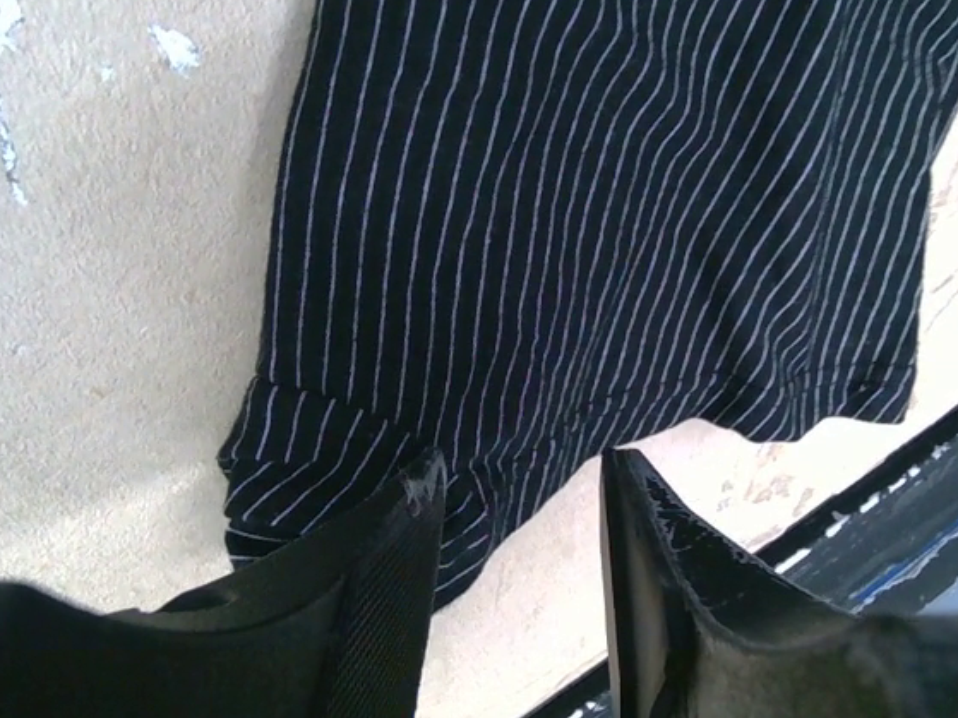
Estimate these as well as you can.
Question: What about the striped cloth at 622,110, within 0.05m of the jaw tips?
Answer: No

